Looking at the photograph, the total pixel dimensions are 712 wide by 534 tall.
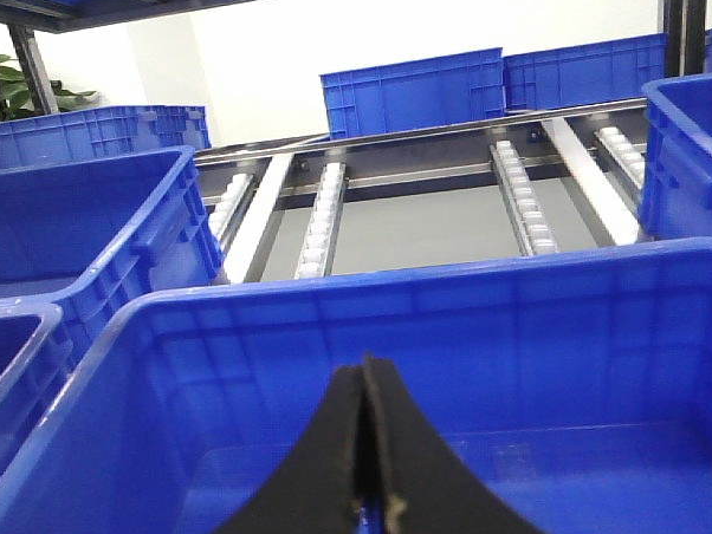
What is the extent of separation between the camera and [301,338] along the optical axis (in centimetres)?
43.9

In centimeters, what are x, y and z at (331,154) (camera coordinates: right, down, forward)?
(-4.4, -20.7, 106.0)

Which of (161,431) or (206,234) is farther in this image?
(206,234)

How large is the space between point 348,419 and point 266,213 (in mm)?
819

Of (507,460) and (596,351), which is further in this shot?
(507,460)

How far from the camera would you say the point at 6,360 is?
0.47m

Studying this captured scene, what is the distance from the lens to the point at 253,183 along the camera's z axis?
1068 millimetres

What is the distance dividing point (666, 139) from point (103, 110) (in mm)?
1304

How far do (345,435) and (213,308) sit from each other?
0.36 m

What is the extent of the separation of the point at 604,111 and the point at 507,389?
0.74 metres

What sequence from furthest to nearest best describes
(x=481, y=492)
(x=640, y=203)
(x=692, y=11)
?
(x=692, y=11) > (x=640, y=203) > (x=481, y=492)

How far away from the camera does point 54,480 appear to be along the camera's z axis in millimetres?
327

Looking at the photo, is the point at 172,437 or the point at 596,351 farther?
the point at 172,437

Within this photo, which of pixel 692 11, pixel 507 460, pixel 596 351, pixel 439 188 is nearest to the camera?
pixel 596 351

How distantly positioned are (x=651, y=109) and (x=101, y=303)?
1.904 feet

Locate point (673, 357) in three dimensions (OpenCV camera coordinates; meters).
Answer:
(0.230, 0.065, 0.429)

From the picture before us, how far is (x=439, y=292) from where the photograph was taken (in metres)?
0.41

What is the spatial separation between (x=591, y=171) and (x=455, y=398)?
50.7 cm

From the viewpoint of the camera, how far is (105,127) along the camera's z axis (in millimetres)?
1461

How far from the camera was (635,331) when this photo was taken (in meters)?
0.42

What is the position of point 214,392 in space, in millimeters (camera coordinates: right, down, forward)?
(-114, 102, 475)

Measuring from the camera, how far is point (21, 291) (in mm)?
807

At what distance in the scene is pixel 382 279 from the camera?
40.9 cm
